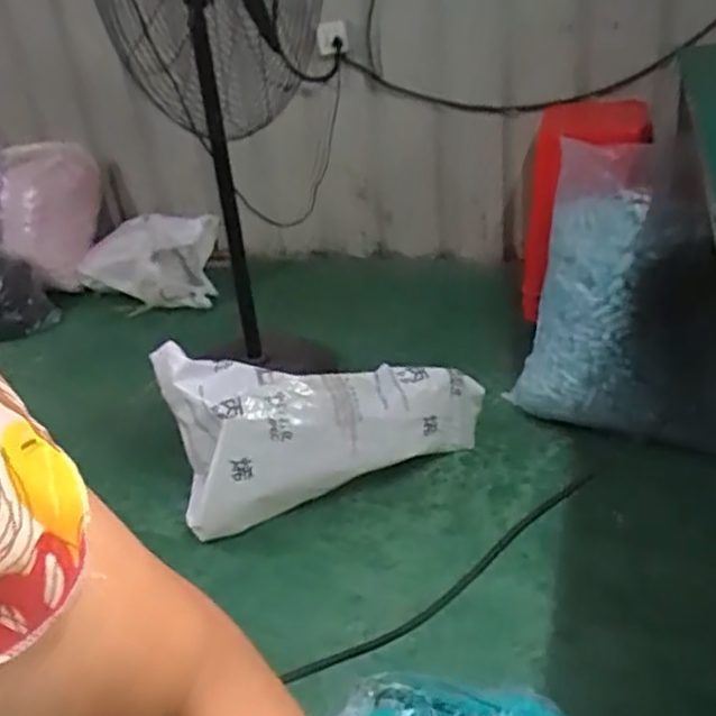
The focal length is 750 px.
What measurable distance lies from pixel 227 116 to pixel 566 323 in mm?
1022

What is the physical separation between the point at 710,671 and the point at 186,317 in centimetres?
214.7

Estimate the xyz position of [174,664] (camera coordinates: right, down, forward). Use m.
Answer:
(-0.073, 0.122, 0.295)

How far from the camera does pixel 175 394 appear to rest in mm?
1589

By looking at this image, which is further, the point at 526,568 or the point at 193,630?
the point at 526,568

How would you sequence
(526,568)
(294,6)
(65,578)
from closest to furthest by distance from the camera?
1. (65,578)
2. (526,568)
3. (294,6)

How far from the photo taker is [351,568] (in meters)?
1.406

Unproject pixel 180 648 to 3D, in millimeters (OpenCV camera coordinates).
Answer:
(-72, 117, 300)

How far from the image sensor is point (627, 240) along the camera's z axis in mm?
1494

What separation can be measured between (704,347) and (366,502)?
73.8cm

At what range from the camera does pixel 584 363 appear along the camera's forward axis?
1.599 m

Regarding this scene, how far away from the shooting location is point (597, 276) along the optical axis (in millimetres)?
1546

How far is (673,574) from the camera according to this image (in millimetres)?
1313

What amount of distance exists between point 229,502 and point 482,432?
1.944 ft

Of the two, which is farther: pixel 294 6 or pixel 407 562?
pixel 294 6

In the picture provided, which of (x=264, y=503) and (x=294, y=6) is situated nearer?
(x=264, y=503)

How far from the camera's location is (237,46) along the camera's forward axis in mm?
1772

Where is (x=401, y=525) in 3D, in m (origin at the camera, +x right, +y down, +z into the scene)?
(0.090, 0.349, 1.552)

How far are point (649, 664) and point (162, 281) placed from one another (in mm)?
2117

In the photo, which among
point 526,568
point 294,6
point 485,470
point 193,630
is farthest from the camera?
point 294,6

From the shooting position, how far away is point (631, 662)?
1.133 m

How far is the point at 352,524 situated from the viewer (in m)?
1.547

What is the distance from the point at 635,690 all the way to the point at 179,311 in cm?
210.5
